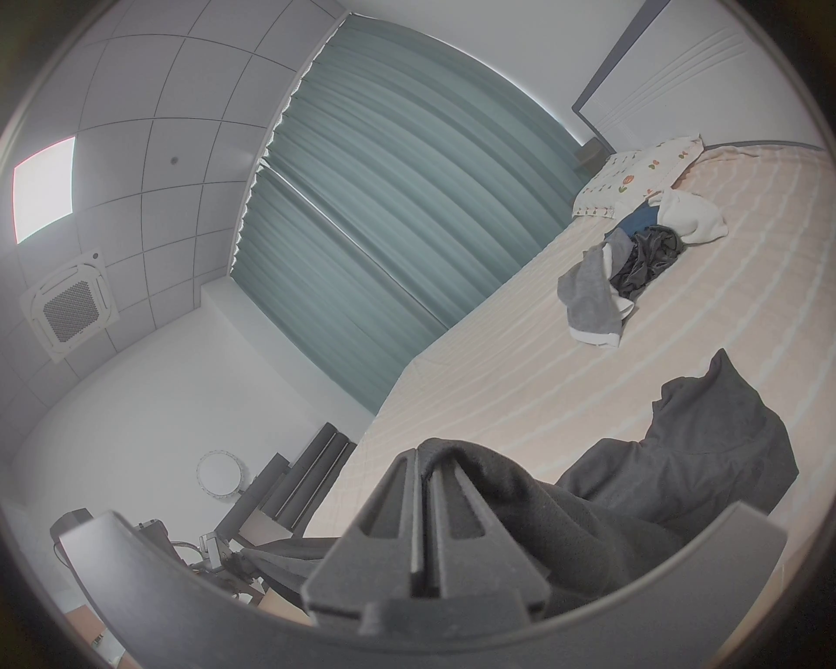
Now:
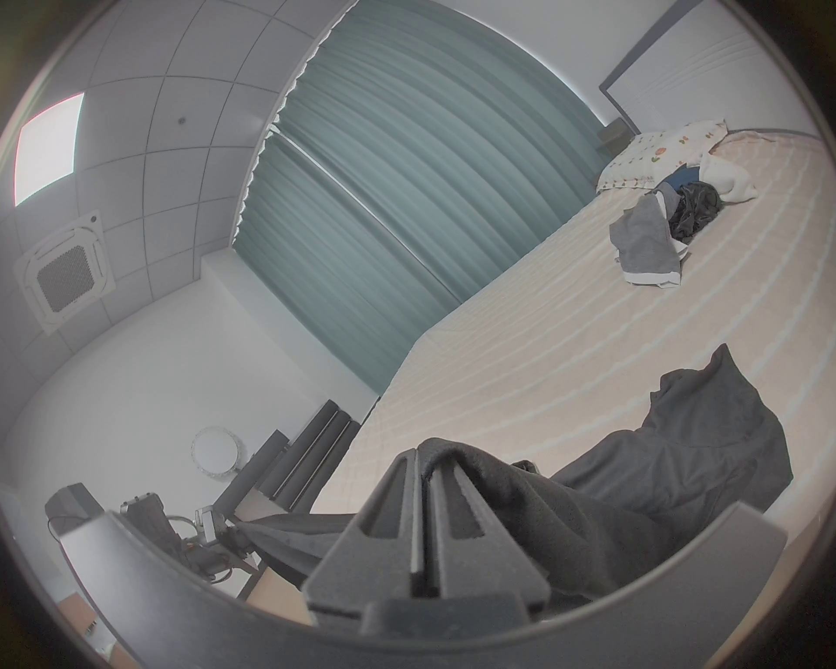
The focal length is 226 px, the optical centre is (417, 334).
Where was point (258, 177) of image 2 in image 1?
[252, 209]
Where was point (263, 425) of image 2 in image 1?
[264, 449]
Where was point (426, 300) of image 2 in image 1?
[415, 326]
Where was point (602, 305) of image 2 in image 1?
[547, 361]
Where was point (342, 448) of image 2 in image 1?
[340, 469]
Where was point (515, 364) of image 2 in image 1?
[469, 411]
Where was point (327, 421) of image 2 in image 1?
[325, 443]
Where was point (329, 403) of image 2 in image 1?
[327, 425]
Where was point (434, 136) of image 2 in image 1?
[413, 170]
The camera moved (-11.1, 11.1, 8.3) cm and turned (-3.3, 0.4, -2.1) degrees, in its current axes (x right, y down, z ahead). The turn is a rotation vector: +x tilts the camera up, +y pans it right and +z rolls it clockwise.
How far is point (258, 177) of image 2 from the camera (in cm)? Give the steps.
Match in image 1: (252, 209)
Lens distortion: too large to triangulate
Depth ≈ 178.4 cm
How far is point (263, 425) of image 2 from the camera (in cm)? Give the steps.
Match in image 1: (264, 449)
Lens distortion: too large to triangulate
Depth ≈ 202.9 cm
